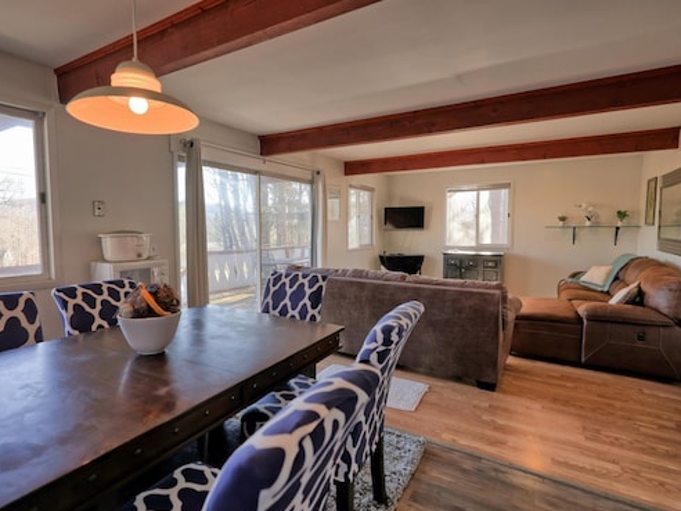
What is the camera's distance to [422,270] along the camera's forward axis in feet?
24.3

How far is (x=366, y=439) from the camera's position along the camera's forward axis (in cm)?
147

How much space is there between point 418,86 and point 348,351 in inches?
93.6

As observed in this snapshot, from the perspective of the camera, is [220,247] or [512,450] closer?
[512,450]

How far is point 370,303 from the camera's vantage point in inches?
132

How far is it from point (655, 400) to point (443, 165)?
3810 millimetres

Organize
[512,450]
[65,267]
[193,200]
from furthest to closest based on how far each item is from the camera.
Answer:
[193,200] > [65,267] > [512,450]

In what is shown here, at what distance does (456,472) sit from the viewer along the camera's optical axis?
2.03 meters

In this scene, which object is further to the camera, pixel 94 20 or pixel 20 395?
pixel 94 20

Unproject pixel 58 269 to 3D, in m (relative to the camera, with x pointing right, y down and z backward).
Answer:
(-2.12, 0.10, -2.69)

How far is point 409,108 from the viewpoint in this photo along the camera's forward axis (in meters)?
3.73

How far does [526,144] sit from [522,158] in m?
0.18

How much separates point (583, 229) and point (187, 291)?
5.87m

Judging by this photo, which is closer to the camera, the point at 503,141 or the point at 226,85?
the point at 226,85

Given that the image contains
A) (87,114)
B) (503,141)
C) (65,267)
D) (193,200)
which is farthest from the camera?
(503,141)

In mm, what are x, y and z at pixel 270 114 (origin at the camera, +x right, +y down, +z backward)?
(-716, -1418, -3745)

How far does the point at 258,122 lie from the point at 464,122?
6.88 feet

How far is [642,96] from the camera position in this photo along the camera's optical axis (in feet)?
9.77

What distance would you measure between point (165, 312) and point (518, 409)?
8.05ft

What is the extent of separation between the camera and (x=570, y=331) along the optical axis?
11.6 feet

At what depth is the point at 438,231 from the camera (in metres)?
7.24

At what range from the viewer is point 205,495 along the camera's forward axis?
1.09m

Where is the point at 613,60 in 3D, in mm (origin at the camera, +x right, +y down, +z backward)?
(1828, -1319, -2701)
